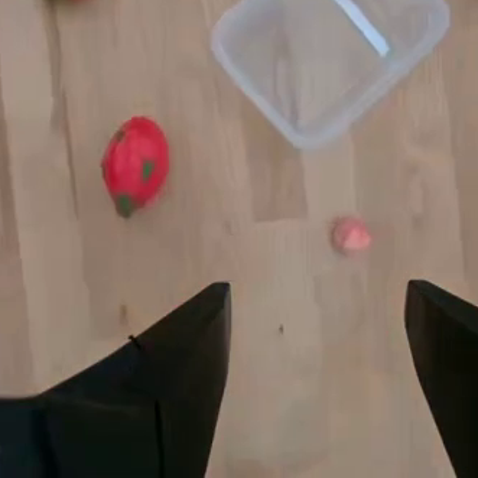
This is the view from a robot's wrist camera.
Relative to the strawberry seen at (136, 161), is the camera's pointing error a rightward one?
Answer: yes
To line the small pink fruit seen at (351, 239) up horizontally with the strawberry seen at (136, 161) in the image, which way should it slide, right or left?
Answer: left
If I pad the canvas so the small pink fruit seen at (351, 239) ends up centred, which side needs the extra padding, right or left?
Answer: right
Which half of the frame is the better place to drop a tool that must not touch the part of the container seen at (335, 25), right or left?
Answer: left
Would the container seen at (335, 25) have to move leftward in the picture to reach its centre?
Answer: yes
